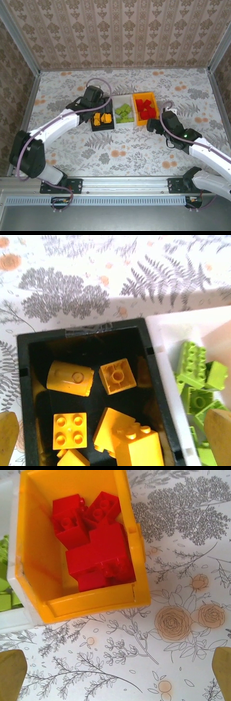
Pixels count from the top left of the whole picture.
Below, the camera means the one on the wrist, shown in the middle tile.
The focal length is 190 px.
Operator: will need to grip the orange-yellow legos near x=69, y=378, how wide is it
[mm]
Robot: It's about 33 millimetres across.
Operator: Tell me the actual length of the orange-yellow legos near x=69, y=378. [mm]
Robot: It's 50 millimetres long.
